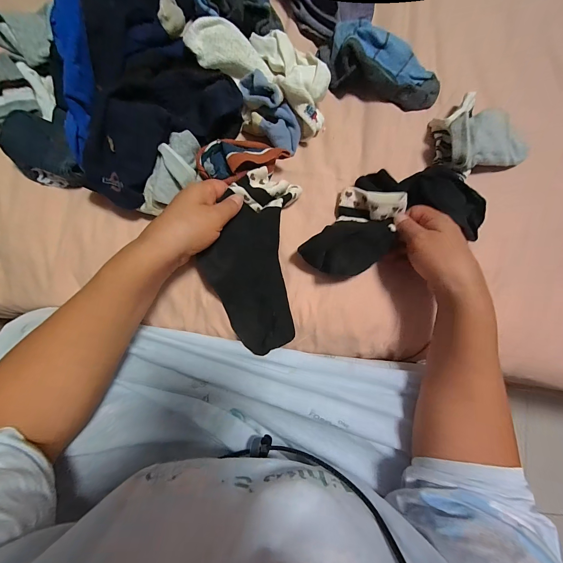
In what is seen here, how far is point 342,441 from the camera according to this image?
366 mm

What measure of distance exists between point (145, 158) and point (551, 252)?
51.3cm

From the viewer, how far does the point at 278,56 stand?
33.6cm

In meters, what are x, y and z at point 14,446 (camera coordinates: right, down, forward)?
(-0.210, 0.129, 0.218)

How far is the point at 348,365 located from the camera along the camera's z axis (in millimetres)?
351

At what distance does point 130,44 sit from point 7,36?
4.85 inches

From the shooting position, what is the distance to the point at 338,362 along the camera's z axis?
1.157 ft

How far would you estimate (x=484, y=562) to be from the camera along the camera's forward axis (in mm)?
210

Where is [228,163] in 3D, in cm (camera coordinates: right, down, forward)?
(-6.1, -13.4, 31.7)

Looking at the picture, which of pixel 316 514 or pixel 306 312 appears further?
pixel 306 312

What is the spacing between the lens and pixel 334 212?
0.358 meters

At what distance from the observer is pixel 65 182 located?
334mm

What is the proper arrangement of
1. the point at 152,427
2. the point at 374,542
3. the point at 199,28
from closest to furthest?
the point at 374,542, the point at 199,28, the point at 152,427

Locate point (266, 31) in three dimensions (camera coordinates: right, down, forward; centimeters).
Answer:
(-1.9, -30.8, 34.3)

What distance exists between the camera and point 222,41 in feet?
1.048

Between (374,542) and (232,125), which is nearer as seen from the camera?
(374,542)

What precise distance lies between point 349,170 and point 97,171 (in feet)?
0.974

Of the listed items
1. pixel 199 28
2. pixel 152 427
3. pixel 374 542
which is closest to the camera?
pixel 374 542

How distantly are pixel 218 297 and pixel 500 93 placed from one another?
0.467 m

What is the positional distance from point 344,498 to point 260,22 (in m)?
0.526

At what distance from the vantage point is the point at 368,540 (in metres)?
0.225

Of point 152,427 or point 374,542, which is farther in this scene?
point 152,427

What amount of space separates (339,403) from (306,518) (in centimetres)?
12.4
